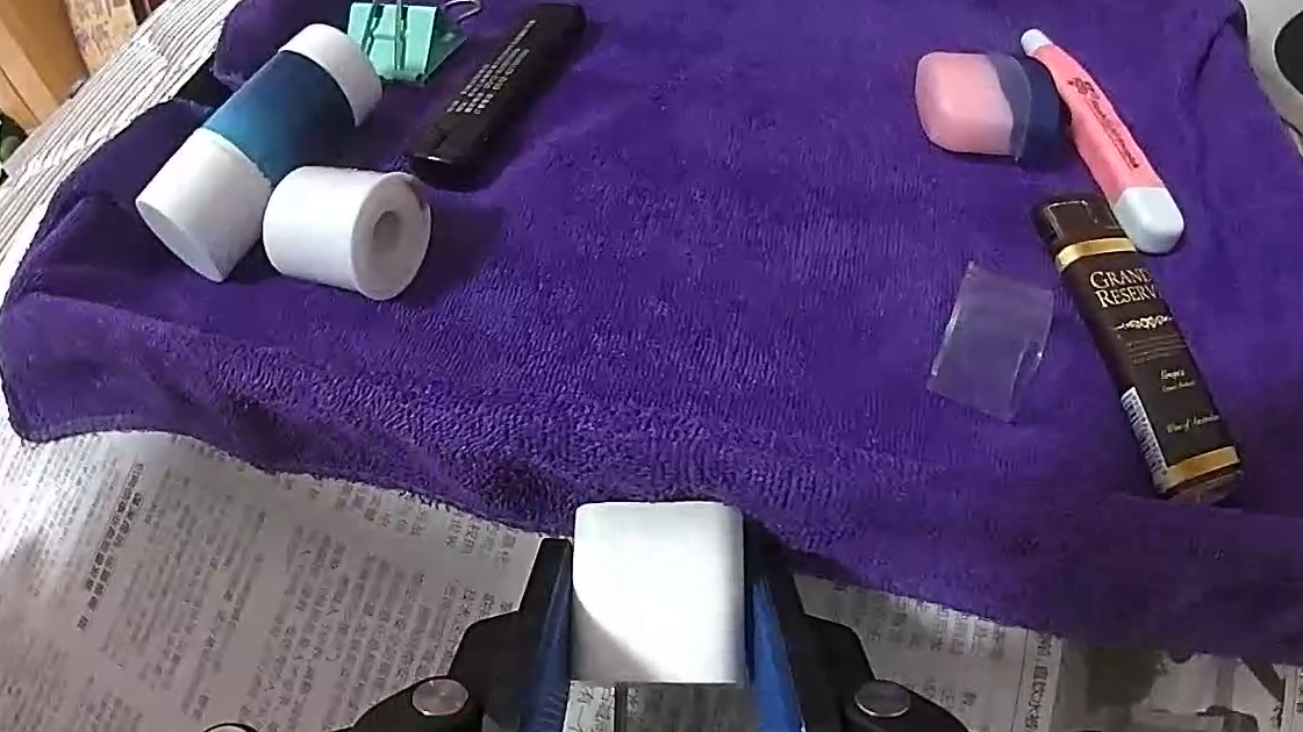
Edge to edge, how wide is the white charger block near <657, 573>, in inches?
=> I'd say 1.0 inches.
Compare the depth of the purple towel near <702, 285> and the white charger block near <657, 573>; which is closer to the camera?
=> the white charger block
From the white charger block near <657, 573>, how far is the purple towel near <702, 285>, in inches?
=> Around 2.8 inches, point to point.
Give me the range from the camera to the brown tube near <1186, 447>. Answer in inches.
=> About 4.5 inches.
What is the Euclidean distance between the brown tube near <1186, 447> and the newspaper near <166, 588>, in inches?
=> Roughly 8.8 inches in a straight line.
